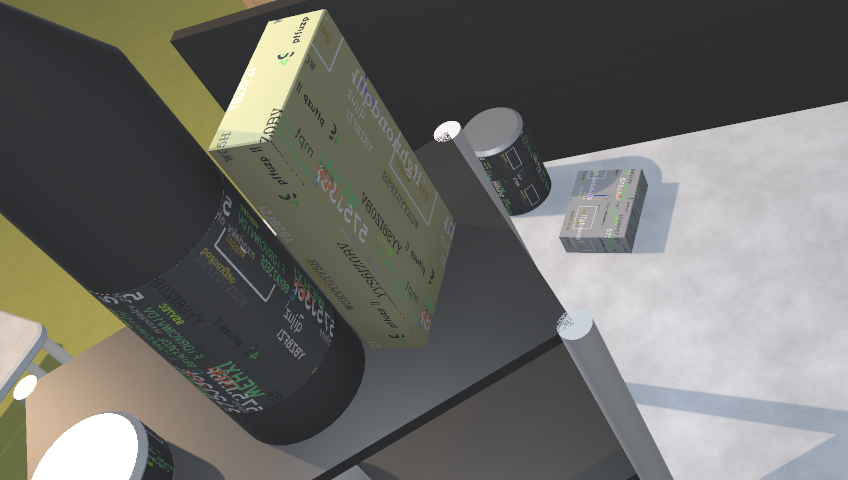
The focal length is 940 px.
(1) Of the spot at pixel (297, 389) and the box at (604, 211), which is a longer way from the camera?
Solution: box at (604, 211)
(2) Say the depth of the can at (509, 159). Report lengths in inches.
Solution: 40.3
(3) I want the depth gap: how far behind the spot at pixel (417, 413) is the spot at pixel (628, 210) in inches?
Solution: 18.4
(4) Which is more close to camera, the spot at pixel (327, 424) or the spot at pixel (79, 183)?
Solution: spot at pixel (79, 183)
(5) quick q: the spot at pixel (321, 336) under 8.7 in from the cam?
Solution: no
